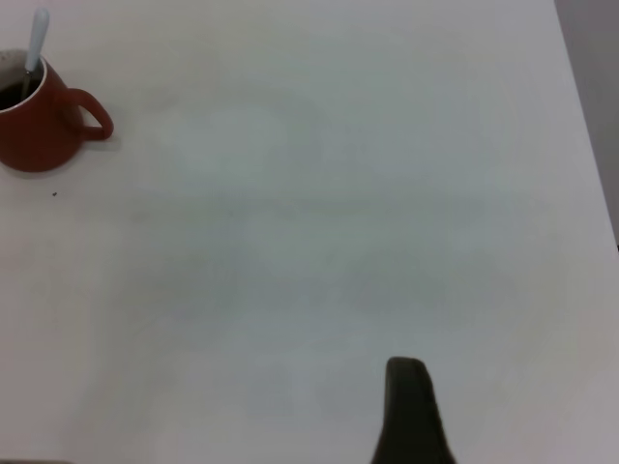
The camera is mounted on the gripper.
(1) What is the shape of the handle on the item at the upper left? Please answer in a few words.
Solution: A curved loop.
(2) I'm trying to figure out if point 161,304 or point 273,27 is closer to the camera. Which?
Solution: point 161,304
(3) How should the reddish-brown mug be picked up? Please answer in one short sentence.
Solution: Grasp it by the handle and keep it upright so that the utensil inside does not fall out.
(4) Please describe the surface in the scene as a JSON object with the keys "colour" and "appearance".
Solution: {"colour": "whitish grey", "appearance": "flat and smooth, with soft reflections"}
(5) Camera-to-cup seen at 39,127 range?
Solution: approximately 534 mm
(6) What distance separates point 590,224 from the camera?
Solution: approximately 547 mm
(7) Looking at this photo, is point 173,128 farther from the camera than point 292,271?
Solution: yes
